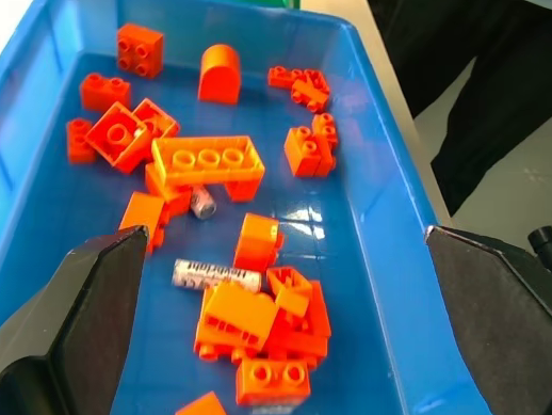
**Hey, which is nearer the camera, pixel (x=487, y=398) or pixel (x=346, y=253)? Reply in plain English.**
Pretty sure it's pixel (x=487, y=398).

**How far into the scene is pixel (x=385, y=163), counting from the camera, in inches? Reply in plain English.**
Close to 9.7 inches.

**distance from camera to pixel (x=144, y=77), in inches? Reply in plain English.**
12.3 inches or so.

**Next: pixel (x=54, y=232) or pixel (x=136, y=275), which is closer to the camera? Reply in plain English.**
Pixel (x=136, y=275) is nearer.

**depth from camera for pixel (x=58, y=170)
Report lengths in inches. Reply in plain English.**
Close to 9.5 inches.

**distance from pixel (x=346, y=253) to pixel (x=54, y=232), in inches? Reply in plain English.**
I get 6.5 inches.

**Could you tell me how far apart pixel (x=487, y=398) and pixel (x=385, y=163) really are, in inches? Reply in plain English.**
They're about 7.0 inches apart.

